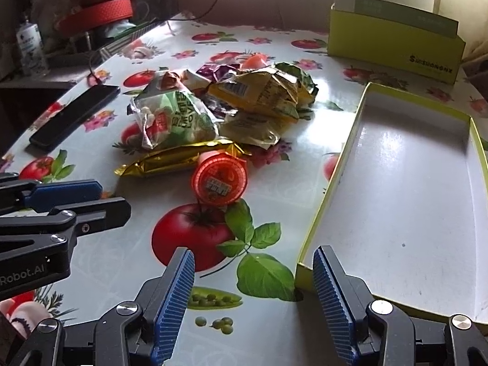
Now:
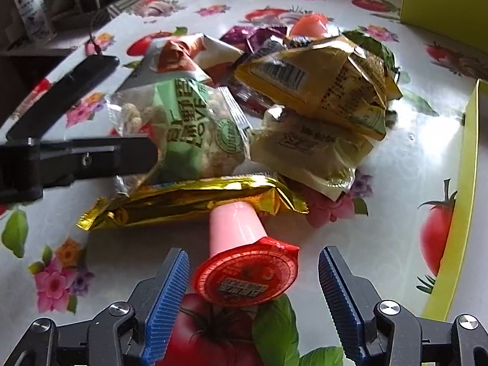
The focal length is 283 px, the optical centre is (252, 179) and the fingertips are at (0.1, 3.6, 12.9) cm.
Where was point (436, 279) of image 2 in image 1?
[329, 185]
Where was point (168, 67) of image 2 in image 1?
[167, 87]
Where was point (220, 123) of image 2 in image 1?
[201, 115]
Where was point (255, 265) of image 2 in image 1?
[224, 168]
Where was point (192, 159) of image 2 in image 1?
[185, 136]
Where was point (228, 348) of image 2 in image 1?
[211, 228]
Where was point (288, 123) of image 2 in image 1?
[239, 115]
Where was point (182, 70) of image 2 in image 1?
[176, 89]
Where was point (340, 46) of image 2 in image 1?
[268, 70]
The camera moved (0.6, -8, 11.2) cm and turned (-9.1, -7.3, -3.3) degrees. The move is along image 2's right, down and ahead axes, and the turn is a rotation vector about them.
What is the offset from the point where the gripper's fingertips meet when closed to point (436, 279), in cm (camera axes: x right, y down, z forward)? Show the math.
In image 1: (329, 185)
Lens distortion: too large to triangulate
Estimated depth: about 12.2 cm
Right of the camera: about 9.9 cm
Down from the camera: about 5.4 cm
From the fingertips = (right, down, depth) - fingertips = (9.9, 5.4, 12.2) - (0.1, 3.6, 12.9) = (9.8, 1.8, -0.7) cm
Between the fingers? no
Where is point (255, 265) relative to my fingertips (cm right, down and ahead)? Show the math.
In image 1: (224, 168)
Lens distortion: small
Corrected for the turn = (224, 168) rotated by (9.1, 7.3, 3.3) degrees = (262, 122)
Disparity in y = 122 - 265 = -143 px
Pixels from centre = 122 - 179 = -57 px
Depth = (focal length * move down - pixels from centre * move ahead) / disparity = (283 * (-8) - (-57) * 11.2) / (-143) = (-2264 - (-638.4)) / (-143) = -1625.6 / (-143) = 11.4 cm
Right of the camera = (x - centre x) * depth / focal length = (255 - 252) * 11.4 / 283 = 0.1 cm
Down from the camera = (y - centre y) * depth / focal length = (265 - 179) * 11.4 / 283 = 3.5 cm
From the fingertips = (right, down, depth) - fingertips = (0.1, 3.5, 11.4) - (0.1, 3.6, 12.9) = (0.0, -0.1, -1.5) cm
Between the fingers? yes
